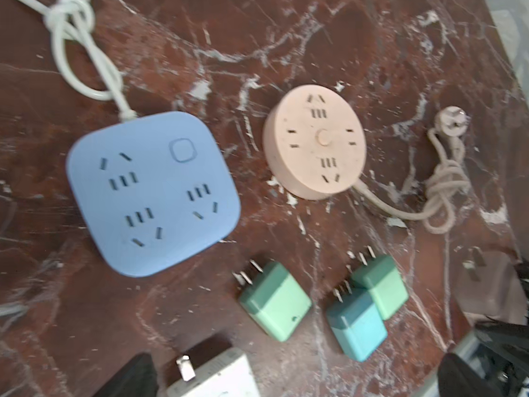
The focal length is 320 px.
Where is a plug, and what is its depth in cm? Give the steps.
Position in the image: (275, 302)
Edges: (252, 317), (291, 275)
Apparent span = √((291 − 252)² + (317 − 275)²) = 57 px
Physical span ≈ 4.3 cm
Depth = focal length × physical span ÷ apparent span = 320 × 4.3 ÷ 57 = 24.1 cm
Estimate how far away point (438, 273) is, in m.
0.381
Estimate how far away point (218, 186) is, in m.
0.244
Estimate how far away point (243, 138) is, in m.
0.296
